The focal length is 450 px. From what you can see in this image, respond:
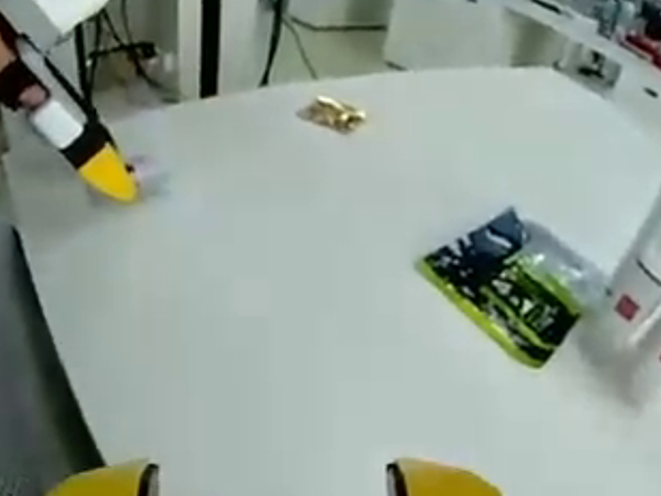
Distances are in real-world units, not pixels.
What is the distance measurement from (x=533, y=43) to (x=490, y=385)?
9.744 feet

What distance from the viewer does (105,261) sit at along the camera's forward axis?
0.891ft

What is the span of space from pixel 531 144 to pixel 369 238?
0.369 meters

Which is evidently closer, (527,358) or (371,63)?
(527,358)

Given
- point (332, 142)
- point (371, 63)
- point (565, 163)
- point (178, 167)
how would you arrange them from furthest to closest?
point (371, 63) > point (565, 163) > point (332, 142) > point (178, 167)

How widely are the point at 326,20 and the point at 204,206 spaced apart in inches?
137.27

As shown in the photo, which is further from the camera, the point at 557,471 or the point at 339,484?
the point at 557,471

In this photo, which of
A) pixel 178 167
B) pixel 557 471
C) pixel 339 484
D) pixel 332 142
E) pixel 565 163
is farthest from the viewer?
pixel 565 163

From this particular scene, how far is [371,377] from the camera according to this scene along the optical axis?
0.816 feet

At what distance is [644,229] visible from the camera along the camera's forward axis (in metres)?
0.250

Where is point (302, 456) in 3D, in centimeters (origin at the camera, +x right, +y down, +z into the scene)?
(-1.2, 10.2, 20.5)

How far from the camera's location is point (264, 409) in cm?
22.0

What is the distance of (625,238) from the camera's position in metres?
0.447

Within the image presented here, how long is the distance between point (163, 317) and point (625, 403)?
0.325 metres

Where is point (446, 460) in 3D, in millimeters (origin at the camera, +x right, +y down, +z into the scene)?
(64, 111, 217)

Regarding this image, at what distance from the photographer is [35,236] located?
27.4 centimetres

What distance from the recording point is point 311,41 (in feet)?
10.118

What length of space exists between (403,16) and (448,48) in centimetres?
37.6

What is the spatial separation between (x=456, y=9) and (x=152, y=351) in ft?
9.168

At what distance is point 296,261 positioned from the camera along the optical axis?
1.006 ft

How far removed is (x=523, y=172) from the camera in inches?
19.60

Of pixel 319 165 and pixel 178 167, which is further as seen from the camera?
pixel 319 165

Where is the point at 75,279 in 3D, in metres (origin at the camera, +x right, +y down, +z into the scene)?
(-0.161, 0.019, 0.256)
